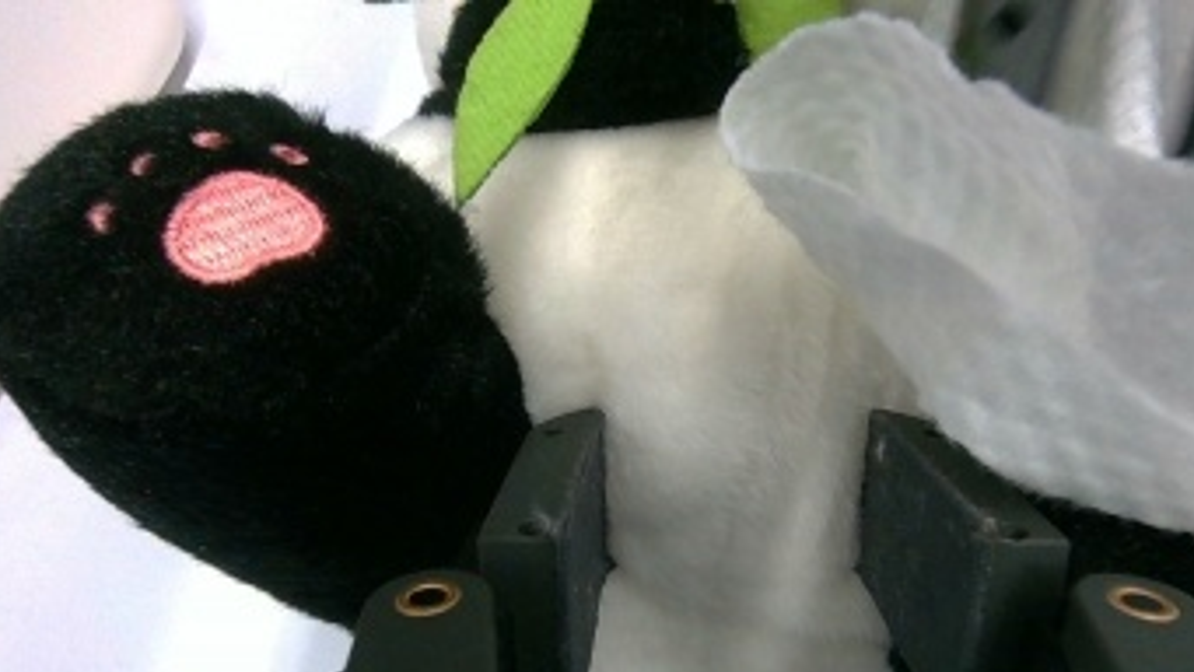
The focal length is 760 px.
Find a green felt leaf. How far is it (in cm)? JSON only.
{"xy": [512, 82], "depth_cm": 9.6}
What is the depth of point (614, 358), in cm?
10.2
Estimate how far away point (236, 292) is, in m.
0.076
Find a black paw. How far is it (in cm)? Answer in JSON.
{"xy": [243, 330], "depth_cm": 7.5}
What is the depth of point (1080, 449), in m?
0.087
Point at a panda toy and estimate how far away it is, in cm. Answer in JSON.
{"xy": [698, 316], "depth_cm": 10.6}
